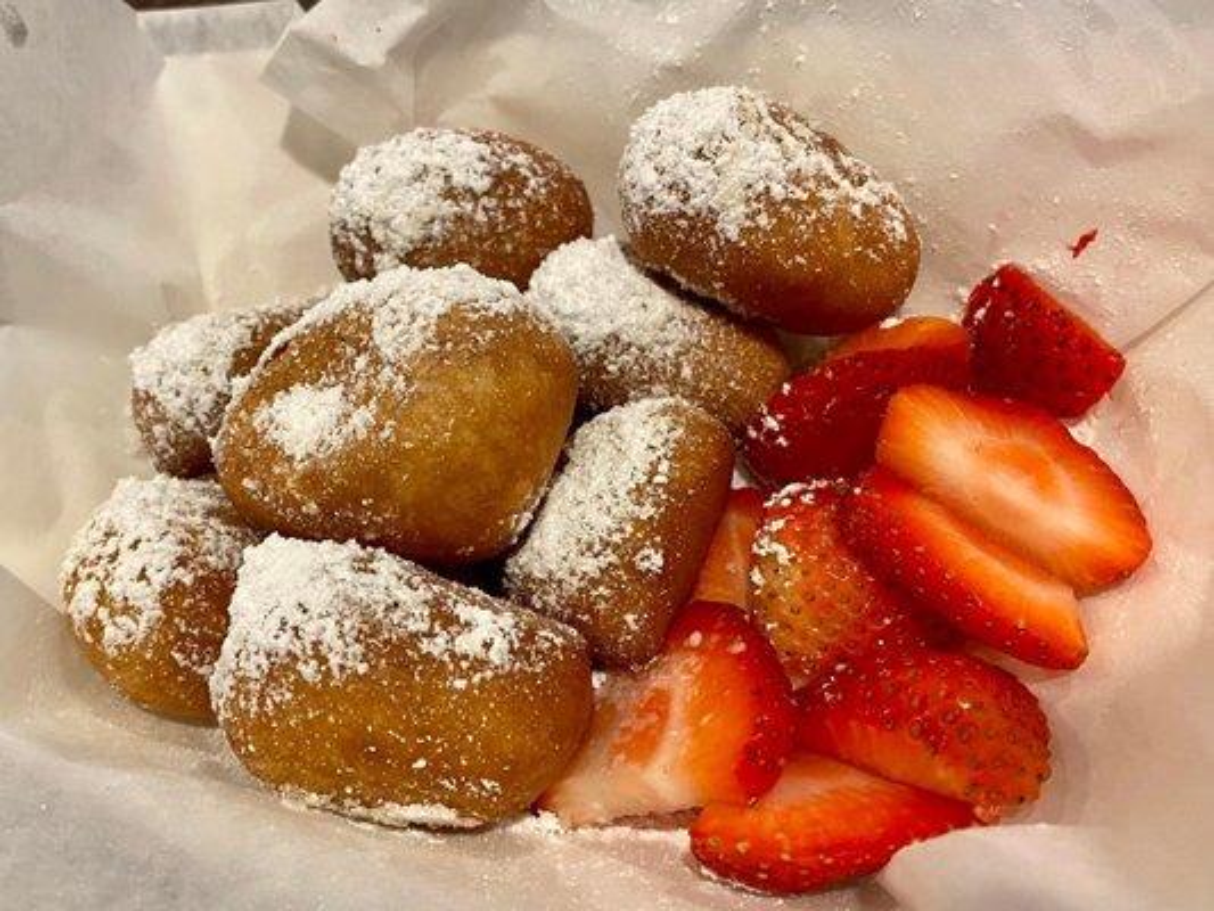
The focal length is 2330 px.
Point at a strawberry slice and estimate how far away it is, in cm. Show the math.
Location: (818, 827)
Edge pixels: (693, 848), (966, 805)
Size in the image = sqrt((966 - 693)^2 + (848 - 805)^2) = 276 px
True size ≈ 3.7 cm
Depth = focal length * true size / size in the image = 2330 * 3.7 / 276 = 31.2 cm
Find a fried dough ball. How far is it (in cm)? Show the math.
Location: (395, 686)
Edge pixels: (226, 641), (577, 741)
Size in the image = sqrt((577 - 226)^2 + (741 - 641)^2) = 365 px
True size ≈ 4.8 cm
Depth = focal length * true size / size in the image = 2330 * 4.8 / 365 = 30.6 cm
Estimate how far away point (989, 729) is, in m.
0.311
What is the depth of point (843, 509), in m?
0.339
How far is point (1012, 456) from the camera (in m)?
0.336
